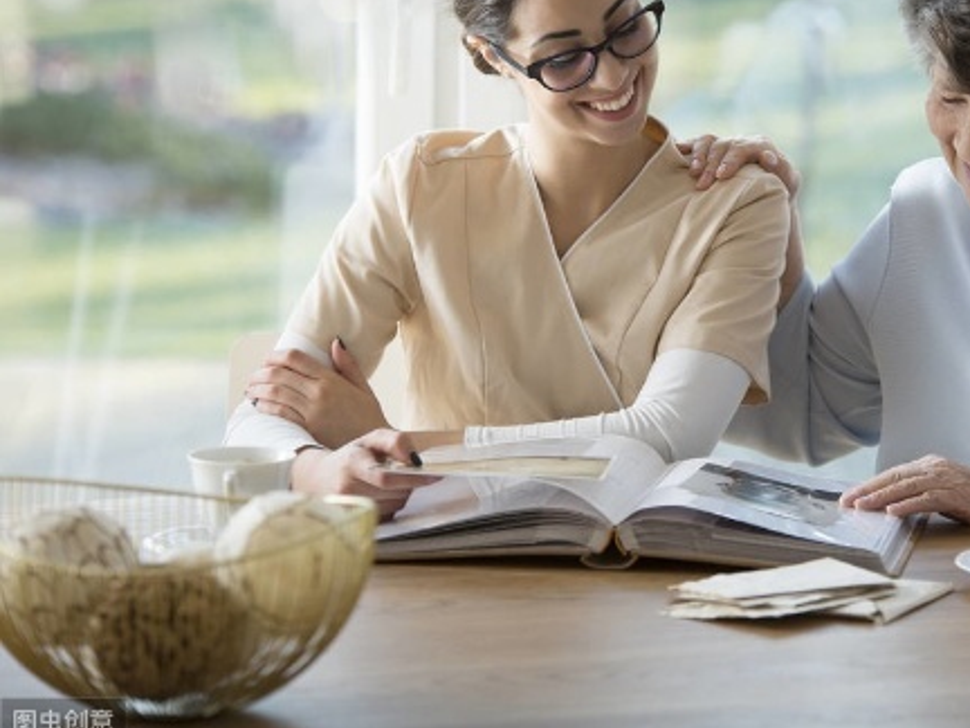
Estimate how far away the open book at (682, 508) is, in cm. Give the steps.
Edge pixels: (408, 505), (923, 518)
True size: about 35.2 cm
Apparent size = sqrt((923 - 408)^2 + (518 - 505)^2) = 515 px
Focal length: about 3480 px
Depth = focal length * true size / apparent size = 3480 * 35.2 / 515 = 237.9 cm
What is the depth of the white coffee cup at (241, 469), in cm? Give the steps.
Edge pixels: (190, 472), (290, 472)
True size: about 6.7 cm
Apparent size = 290 - 190 = 100 px
Depth = focal length * true size / apparent size = 3480 * 6.7 / 100 = 233.2 cm
